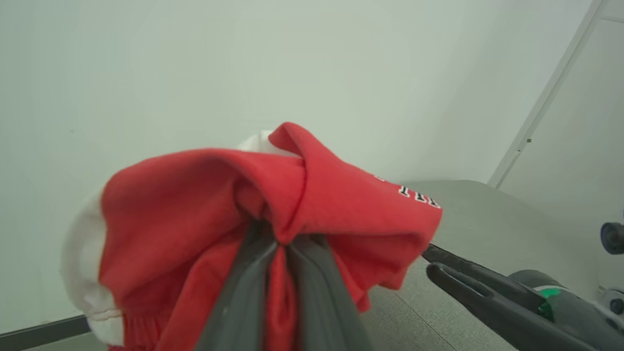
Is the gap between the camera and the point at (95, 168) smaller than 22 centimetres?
No

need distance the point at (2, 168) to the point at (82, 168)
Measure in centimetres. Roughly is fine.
That's roughly 10 centimetres.

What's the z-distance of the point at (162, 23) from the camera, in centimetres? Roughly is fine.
About 40 centimetres from the camera.

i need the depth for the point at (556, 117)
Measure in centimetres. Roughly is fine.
The depth is 119 centimetres.

